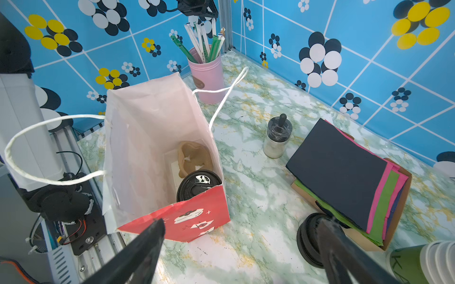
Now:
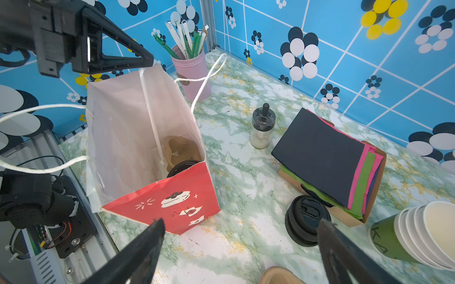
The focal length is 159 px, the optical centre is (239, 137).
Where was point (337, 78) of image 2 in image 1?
[359, 88]
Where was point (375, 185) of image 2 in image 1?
[398, 208]
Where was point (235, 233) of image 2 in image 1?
[245, 246]
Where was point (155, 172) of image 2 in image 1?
[167, 176]
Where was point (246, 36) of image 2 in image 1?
[263, 39]
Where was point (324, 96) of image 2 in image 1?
[343, 105]
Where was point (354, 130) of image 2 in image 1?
[375, 144]
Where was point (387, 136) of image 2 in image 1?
[411, 153]
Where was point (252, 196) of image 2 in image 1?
[263, 208]
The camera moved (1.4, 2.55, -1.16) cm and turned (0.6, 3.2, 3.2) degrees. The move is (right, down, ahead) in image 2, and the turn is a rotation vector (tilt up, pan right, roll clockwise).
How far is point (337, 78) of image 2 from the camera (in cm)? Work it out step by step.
Match in image 1: (359, 88)
Lens distortion: small
With the camera's turn undone = (359, 88) rotated by (-0.6, -3.2, -3.2) degrees = (343, 86)
Parallax in y = 86 - 78 = 8 px, too small to triangulate
Estimated depth ≈ 54.4 cm
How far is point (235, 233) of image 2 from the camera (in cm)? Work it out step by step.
Match in image 1: (245, 246)
Lens distortion: small, but non-square pixels can throw off triangulation
Estimated depth ≈ 37.4 cm
